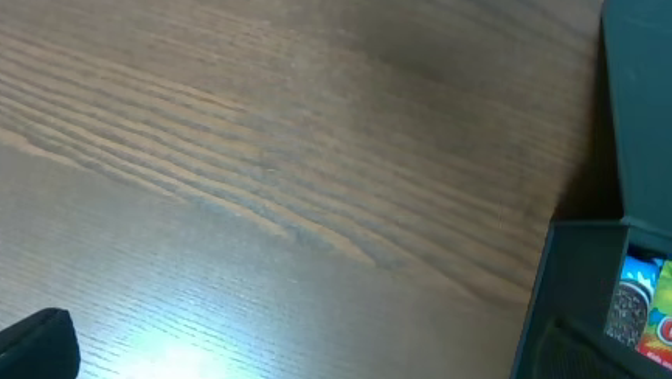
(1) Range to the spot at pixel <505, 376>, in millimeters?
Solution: About 364 mm
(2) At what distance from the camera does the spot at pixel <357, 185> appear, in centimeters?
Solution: About 36.3 cm
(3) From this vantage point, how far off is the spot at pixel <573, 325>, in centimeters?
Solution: About 9.0 cm
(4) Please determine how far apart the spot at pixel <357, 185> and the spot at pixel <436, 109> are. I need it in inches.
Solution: About 3.2 in
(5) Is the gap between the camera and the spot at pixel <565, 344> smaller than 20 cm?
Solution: Yes
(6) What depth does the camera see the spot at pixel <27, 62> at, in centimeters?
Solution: About 34.6 cm
